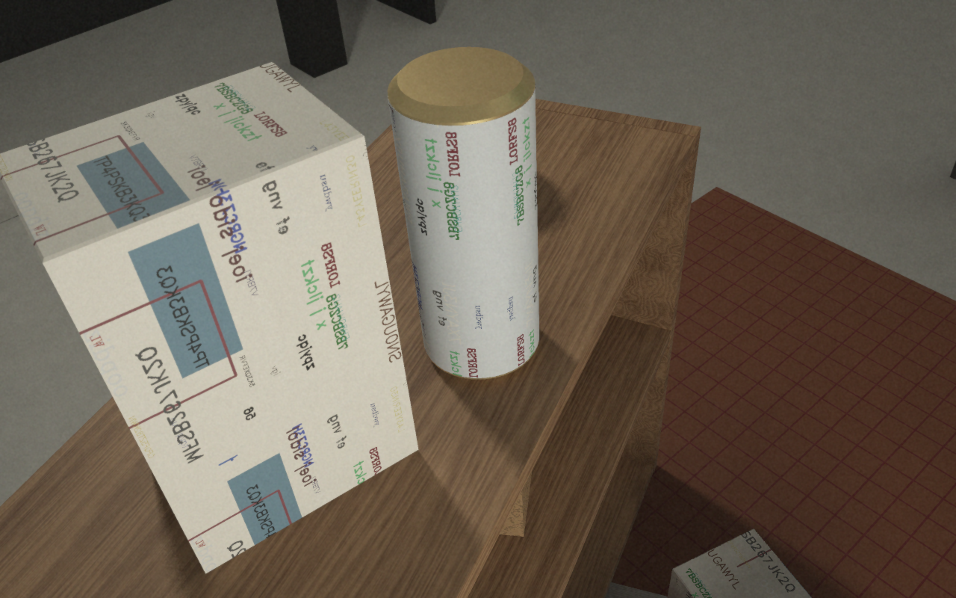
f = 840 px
the box at (228, 297) camera range = 24.6 centimeters
the can at (470, 205) camera range = 30.2 centimeters
the point at (658, 214) camera range = 45.9 centimeters
